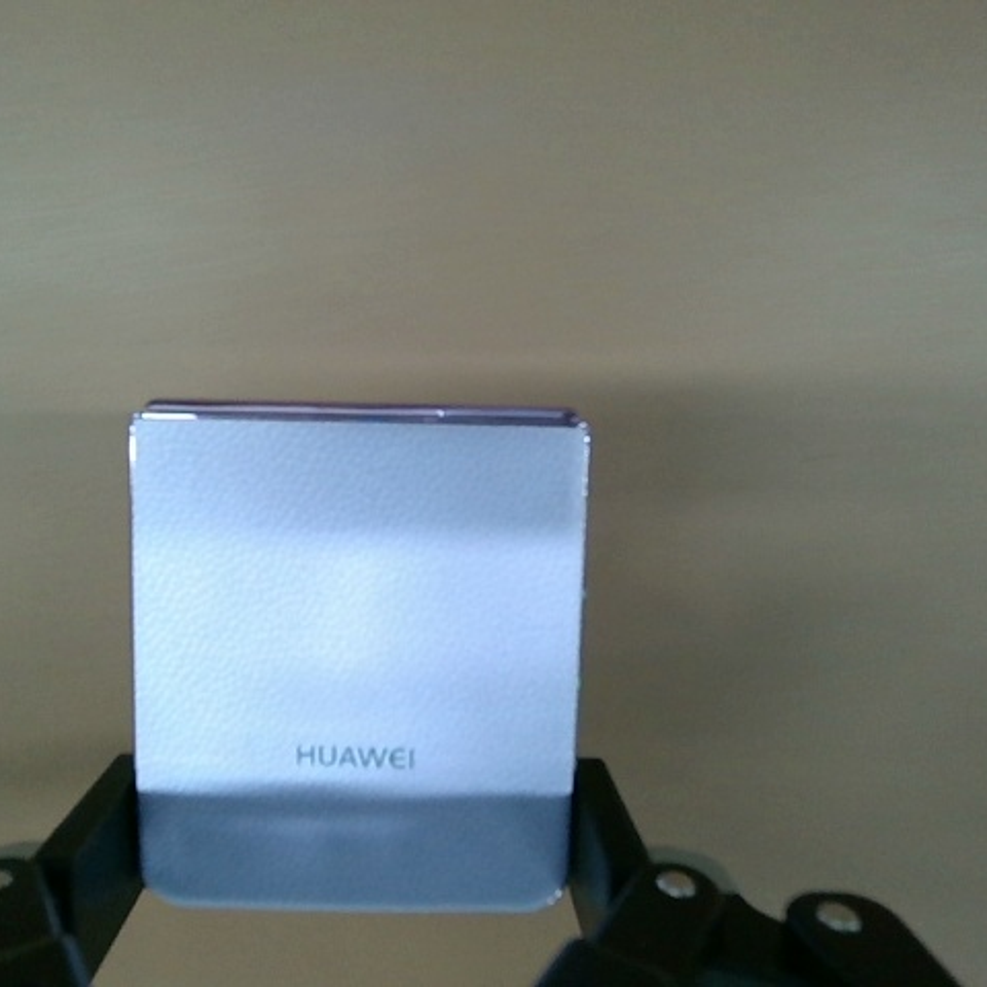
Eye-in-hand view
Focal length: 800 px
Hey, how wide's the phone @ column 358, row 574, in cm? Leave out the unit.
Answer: 7.3
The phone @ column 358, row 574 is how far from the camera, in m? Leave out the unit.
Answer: 0.128
